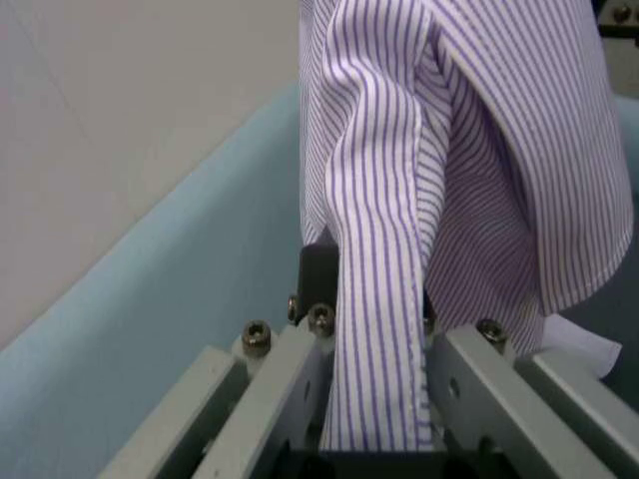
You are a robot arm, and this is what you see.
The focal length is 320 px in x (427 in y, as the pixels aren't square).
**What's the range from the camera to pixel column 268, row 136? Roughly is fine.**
64cm

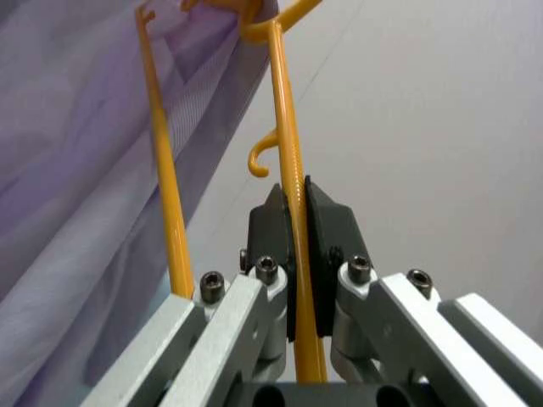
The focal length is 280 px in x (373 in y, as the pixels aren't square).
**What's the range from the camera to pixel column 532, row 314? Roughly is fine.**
62cm

